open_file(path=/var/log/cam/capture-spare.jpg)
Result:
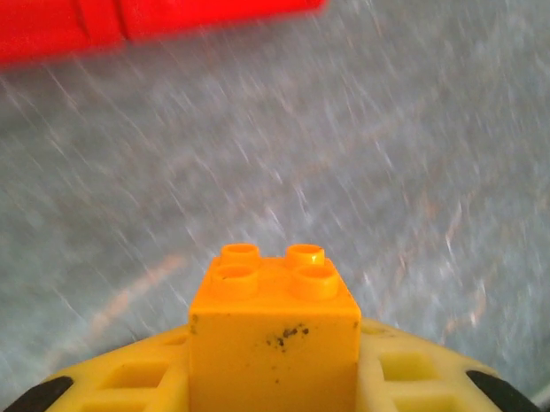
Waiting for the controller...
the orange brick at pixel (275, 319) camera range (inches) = 2.6
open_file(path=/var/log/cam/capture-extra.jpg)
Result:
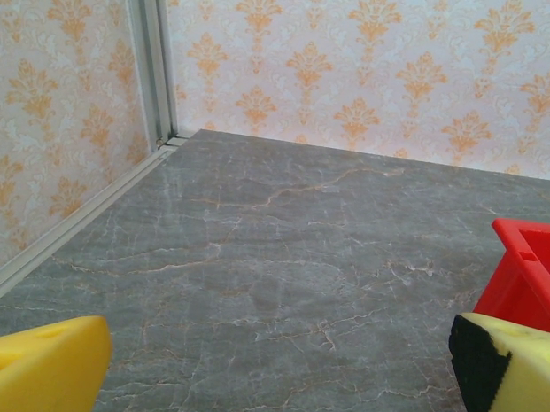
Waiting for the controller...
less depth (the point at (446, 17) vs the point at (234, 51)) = point at (446, 17)
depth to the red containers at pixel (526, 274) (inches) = 6.9
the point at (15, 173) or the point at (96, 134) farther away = point at (96, 134)
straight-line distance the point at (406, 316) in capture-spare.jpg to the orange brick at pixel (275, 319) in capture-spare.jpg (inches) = 8.2
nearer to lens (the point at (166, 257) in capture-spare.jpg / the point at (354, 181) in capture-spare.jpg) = point at (166, 257) in capture-spare.jpg
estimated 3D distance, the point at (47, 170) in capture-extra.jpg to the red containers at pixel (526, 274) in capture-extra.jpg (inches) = 16.3
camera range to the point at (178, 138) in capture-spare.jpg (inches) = 7.7
